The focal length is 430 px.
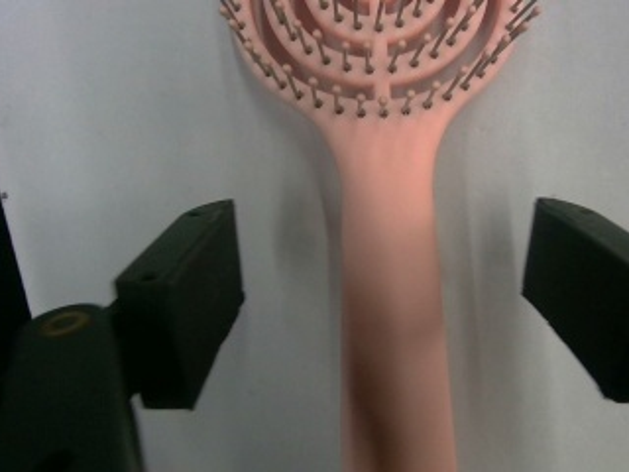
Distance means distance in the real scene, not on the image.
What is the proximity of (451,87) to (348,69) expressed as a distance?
21mm

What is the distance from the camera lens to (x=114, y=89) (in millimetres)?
124

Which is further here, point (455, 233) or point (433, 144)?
point (455, 233)

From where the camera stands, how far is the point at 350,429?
9.4 cm

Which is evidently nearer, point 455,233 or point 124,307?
point 124,307

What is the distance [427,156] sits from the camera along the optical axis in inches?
3.40

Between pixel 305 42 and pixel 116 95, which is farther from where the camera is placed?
pixel 116 95

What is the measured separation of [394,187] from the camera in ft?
0.281

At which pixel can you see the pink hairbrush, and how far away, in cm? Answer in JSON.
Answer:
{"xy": [390, 244], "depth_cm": 8.6}

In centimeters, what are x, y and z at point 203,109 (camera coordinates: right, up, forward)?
(-3.0, 3.5, 12.1)

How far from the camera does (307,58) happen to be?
0.086 meters

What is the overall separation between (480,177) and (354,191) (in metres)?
0.045

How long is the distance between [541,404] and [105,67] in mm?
154

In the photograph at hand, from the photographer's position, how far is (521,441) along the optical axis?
0.383 feet

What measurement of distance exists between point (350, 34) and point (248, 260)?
2.61 inches

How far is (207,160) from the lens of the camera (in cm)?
12.2

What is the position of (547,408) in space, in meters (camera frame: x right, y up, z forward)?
(0.066, -0.049, 0.115)

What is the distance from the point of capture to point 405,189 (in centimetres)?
8.6
